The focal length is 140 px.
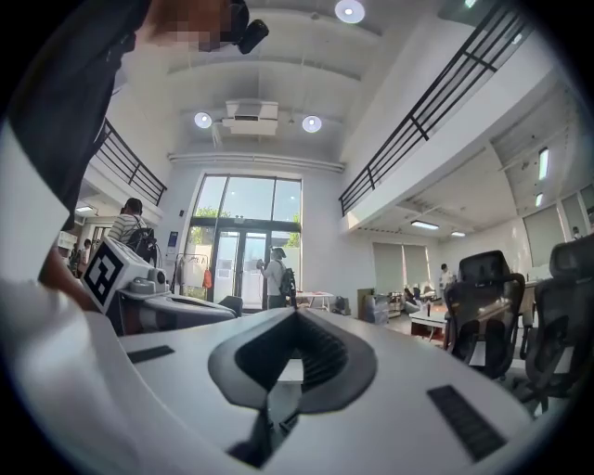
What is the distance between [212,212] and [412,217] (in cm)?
597.4

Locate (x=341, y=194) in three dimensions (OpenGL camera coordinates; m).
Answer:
(1.486, 1.551, -4.717)

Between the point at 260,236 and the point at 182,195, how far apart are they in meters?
2.981

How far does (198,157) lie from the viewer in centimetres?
371.7

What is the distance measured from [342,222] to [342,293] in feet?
6.946

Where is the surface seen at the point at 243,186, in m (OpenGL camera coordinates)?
(-1.916, 1.806, -4.490)

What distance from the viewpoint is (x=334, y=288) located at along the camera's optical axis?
151.95 inches

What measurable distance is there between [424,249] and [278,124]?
25.231ft

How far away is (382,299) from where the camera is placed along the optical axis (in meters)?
3.542

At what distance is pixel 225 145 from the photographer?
422.1 centimetres

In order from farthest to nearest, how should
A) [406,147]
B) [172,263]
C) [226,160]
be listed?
[226,160] > [172,263] > [406,147]

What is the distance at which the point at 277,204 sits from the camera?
449.5 centimetres

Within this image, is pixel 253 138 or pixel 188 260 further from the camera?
pixel 253 138

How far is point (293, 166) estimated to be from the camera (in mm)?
4566

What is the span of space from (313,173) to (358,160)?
66.40 inches

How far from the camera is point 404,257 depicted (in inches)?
185.61

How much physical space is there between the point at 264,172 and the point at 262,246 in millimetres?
2566

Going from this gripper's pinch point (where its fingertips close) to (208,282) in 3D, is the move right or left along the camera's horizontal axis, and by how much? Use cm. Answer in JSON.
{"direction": "left", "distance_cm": 232.8}

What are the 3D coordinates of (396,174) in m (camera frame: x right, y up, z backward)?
(1.704, 1.106, -2.031)

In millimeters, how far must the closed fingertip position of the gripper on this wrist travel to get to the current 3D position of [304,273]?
3870

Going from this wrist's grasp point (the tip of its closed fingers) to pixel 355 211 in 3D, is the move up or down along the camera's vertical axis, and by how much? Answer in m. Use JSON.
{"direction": "up", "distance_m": 0.723}

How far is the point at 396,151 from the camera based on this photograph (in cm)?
218.0

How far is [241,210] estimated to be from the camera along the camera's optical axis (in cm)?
424.8

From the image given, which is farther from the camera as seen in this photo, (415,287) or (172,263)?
(415,287)

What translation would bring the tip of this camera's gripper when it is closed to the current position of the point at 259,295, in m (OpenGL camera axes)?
(-1.112, -1.568, -3.605)

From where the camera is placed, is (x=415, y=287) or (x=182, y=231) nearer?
(x=182, y=231)

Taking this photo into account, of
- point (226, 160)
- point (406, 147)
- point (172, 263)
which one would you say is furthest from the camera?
point (226, 160)
